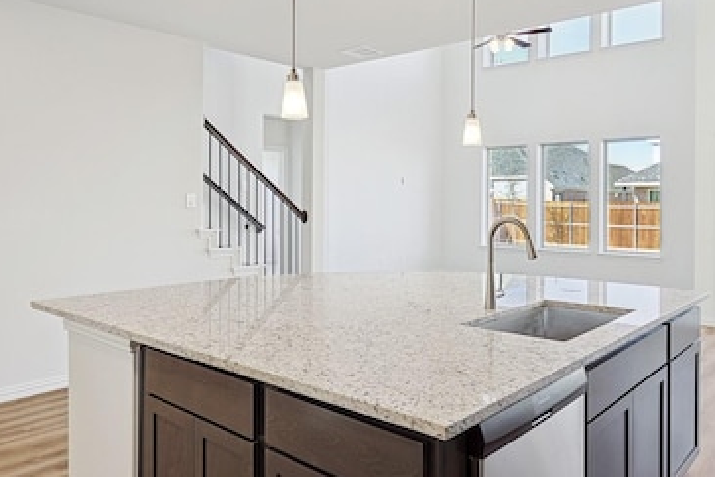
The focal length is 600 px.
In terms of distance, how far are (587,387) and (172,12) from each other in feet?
11.8

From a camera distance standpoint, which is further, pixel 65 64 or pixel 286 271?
pixel 286 271

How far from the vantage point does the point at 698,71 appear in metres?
6.14

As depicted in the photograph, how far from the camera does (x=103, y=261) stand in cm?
440

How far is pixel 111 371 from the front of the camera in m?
2.27

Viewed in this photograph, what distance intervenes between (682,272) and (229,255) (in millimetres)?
4939

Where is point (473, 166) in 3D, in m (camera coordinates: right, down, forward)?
(1.74, -1.08, 8.72)

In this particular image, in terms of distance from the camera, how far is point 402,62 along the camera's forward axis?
27.3ft

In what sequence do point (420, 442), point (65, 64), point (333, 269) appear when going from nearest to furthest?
1. point (420, 442)
2. point (65, 64)
3. point (333, 269)

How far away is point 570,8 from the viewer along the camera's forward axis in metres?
3.75

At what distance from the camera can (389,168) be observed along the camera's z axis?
8186mm

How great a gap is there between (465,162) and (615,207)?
234 cm

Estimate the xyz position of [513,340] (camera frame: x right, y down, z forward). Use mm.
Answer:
(478, 306, 1815)

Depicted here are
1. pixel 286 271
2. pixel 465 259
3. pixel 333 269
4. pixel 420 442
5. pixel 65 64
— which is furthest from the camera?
pixel 465 259

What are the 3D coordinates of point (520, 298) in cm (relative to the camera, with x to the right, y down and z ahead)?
(71, 26, 256)

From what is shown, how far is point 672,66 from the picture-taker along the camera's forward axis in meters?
6.50

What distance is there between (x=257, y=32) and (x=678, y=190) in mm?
4981

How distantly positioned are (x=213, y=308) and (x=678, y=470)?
2045 millimetres

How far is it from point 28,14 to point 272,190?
254 centimetres

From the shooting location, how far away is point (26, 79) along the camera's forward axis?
3951mm

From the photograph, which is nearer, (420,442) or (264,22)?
(420,442)

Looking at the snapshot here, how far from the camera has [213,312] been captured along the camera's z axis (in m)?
2.25

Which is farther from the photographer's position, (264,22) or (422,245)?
(422,245)
